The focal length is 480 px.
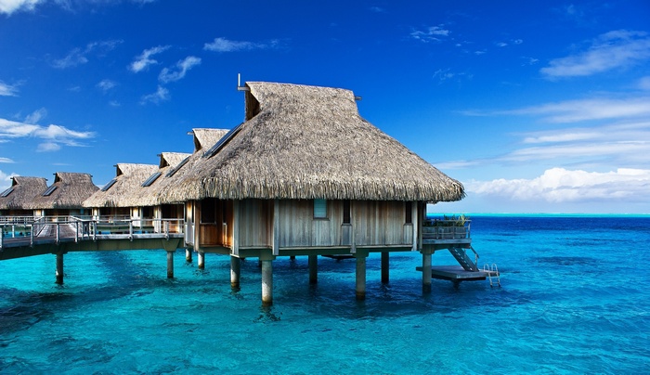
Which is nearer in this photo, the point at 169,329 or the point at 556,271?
the point at 169,329

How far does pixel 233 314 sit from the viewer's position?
18.4 meters

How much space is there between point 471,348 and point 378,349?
9.84ft

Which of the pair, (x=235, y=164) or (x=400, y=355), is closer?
(x=400, y=355)

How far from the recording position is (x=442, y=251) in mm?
57906

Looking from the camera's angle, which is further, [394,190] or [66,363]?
[394,190]

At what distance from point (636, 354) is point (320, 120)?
541 inches

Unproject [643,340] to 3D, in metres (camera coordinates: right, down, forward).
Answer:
(10.97, 5.27, 16.53)

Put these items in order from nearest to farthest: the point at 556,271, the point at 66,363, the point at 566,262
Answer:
the point at 66,363 < the point at 556,271 < the point at 566,262

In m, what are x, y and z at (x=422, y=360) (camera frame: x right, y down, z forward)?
(2.81, 4.97, 13.77)

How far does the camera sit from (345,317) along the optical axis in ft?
59.2

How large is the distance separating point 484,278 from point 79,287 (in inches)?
808

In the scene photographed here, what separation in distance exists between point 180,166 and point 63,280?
8706mm

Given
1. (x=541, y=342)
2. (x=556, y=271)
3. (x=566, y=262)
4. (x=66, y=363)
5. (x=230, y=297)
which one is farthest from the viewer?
(x=566, y=262)

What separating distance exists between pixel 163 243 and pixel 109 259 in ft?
62.4

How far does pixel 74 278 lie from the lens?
2739 centimetres

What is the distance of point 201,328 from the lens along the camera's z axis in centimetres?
1661

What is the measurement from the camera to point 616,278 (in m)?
31.0

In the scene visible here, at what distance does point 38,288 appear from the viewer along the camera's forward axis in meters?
24.1

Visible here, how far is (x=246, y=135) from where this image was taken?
18453 mm

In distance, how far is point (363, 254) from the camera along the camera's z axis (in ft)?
63.5

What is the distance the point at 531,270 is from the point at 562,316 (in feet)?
50.6

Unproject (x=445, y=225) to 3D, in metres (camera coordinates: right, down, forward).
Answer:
(5.58, 1.75, 22.27)
